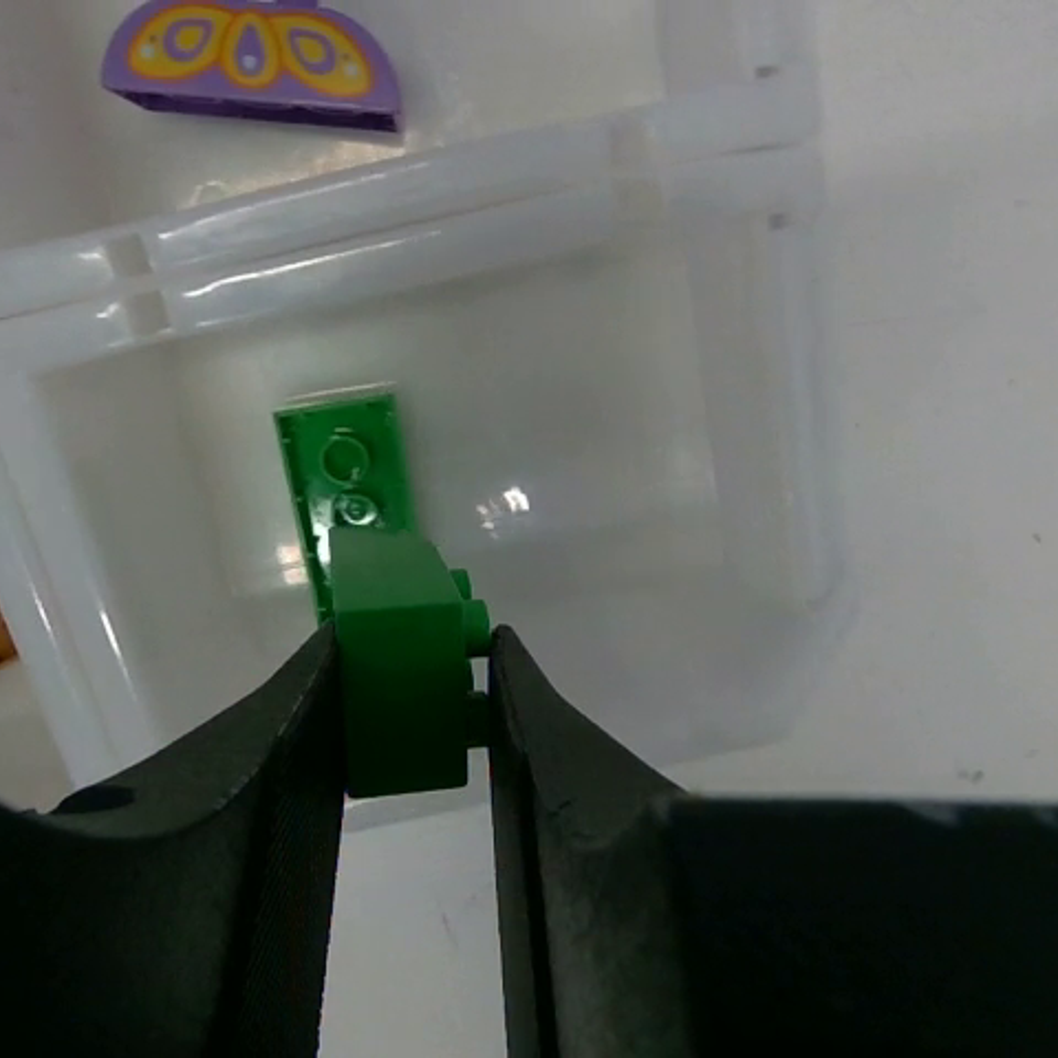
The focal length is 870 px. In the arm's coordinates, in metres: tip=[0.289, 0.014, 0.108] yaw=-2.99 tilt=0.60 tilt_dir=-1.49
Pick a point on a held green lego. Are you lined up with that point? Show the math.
Held green lego: at (406, 662)
Going straight down, the gripper lands at: (421, 636)
Error right in the picture ≈ -0.003 m
Error up in the picture ≈ 0.002 m
Picture right, in the arm's axes = (cos(yaw), sin(yaw)) = (cos(-2.99), sin(-2.99)) = (-0.989, -0.151)
Picture up, in the arm's axes = (-sin(yaw), cos(yaw)) = (0.151, -0.989)
Move = error right × picture right + error up × picture up = -0.003 × (-0.989, -0.151) + 0.002 × (0.151, -0.989) = (0.003, -0.002) m
Goal = tip + move = (0.289, 0.014) + (0.003, -0.002) = (0.292, 0.012) m
Distance to move = √(0.003² + (-0.002)²) = 0.004 m
Lined up (within 0.02 m)? 0.004 < 0.02, so yes
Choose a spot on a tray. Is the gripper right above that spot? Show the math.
Tray: at (415, 203)
Going straight down, the gripper lands at: (421, 636)
Error right in the picture ≈ -0.001 m
Error up in the picture ≈ 0.072 m
Picture right, in the arm's axes = (cos(yaw), sin(yaw)) = (cos(-2.99), sin(-2.99)) = (-0.989, -0.151)
Picture up, in the arm's axes = (-sin(yaw), cos(yaw)) = (0.151, -0.989)
Move = error right × picture right + error up × picture up = -0.001 × (-0.989, -0.151) + 0.072 × (0.151, -0.989) = (0.012, -0.071) m
Goal = tip + move = (0.289, 0.014) + (0.012, -0.071) = (0.301, -0.057) m
Distance to move = √(0.012² + (-0.071)²) = 0.072 m
Lined up (within 0.02 m)? 0.072 ≥ 0.02, so no
